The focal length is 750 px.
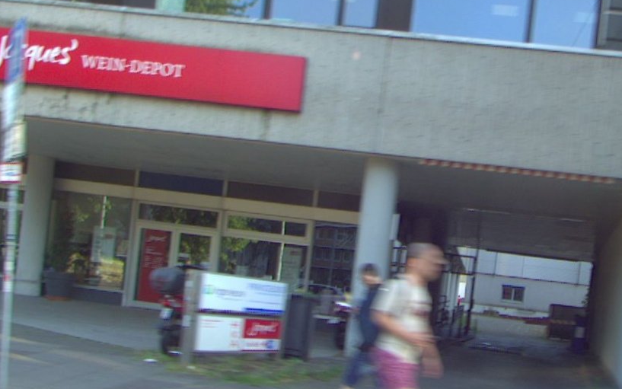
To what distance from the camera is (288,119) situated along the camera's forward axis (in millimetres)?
13460

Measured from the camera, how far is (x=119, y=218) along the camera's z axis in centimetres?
2476

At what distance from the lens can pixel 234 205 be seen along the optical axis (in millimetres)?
19740

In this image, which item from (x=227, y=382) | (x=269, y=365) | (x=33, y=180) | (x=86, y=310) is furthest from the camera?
(x=33, y=180)

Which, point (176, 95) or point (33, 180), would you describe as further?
point (33, 180)

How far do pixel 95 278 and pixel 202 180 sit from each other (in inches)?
151

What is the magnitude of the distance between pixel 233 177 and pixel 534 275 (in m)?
51.7

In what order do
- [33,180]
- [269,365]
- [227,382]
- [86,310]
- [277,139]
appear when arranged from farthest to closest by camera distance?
1. [33,180]
2. [86,310]
3. [277,139]
4. [269,365]
5. [227,382]

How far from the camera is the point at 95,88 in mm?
14130

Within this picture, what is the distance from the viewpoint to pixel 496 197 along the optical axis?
52.4 feet

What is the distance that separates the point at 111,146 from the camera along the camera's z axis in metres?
16.3

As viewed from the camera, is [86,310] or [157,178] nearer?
[86,310]

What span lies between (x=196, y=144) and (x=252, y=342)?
492cm

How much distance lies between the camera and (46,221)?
2038cm

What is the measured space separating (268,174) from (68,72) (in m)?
4.82

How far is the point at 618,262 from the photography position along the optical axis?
651 inches

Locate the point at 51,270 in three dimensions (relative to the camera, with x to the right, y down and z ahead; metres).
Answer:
(-6.46, 1.91, 19.90)

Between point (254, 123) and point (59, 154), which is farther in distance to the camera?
point (59, 154)

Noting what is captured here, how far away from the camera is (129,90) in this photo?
45.8 feet

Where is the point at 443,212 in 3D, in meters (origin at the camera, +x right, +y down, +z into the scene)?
(3.56, 0.46, 20.08)

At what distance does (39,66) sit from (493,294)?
56.8m

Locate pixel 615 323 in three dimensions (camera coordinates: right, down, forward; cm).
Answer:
(653, 261, 1529)

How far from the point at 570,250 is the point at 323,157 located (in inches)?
618
